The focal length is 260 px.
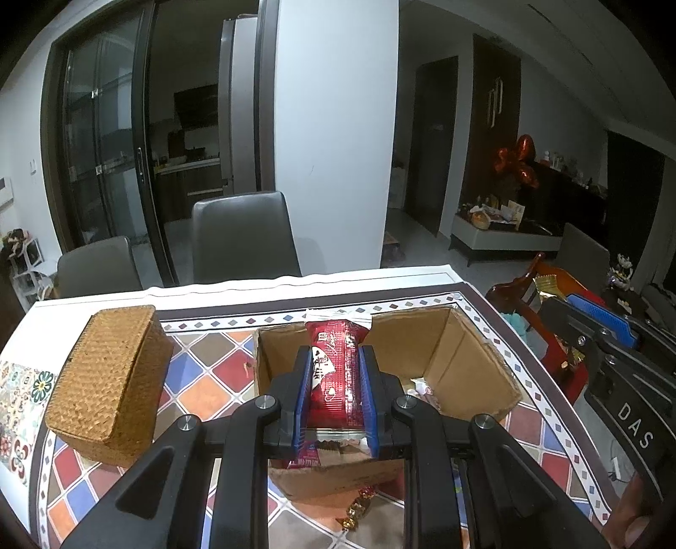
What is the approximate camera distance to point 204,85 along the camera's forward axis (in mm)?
2164

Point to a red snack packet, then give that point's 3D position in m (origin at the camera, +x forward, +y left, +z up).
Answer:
(336, 372), at (0.105, -0.001, -0.036)

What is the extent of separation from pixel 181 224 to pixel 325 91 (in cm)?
284.9

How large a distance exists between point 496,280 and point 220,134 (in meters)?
2.408

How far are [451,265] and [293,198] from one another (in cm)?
161.9

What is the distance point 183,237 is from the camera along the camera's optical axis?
2.614 meters

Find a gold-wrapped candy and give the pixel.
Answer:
(357, 511)

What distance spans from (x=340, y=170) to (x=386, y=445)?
1.305 m

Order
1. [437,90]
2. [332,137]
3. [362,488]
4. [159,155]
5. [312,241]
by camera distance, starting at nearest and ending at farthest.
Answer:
[362,488]
[332,137]
[312,241]
[437,90]
[159,155]

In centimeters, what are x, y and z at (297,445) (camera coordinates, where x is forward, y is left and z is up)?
(6.4, 1.1, -4.5)

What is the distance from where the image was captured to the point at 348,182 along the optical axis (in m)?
1.251

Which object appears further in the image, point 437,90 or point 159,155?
point 159,155

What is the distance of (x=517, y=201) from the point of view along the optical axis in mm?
2184

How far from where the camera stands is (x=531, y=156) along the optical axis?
73.99 inches

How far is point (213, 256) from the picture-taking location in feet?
2.910

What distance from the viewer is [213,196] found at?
114.22 inches

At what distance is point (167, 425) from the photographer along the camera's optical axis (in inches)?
11.06

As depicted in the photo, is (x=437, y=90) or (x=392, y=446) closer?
(x=392, y=446)

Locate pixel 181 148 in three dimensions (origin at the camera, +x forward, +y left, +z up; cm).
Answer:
(271.5, 209.5, 189.9)

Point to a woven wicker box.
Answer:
(110, 376)

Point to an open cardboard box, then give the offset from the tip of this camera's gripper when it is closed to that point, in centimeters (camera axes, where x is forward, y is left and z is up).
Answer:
(473, 368), offset (12.8, -16.0, -5.8)
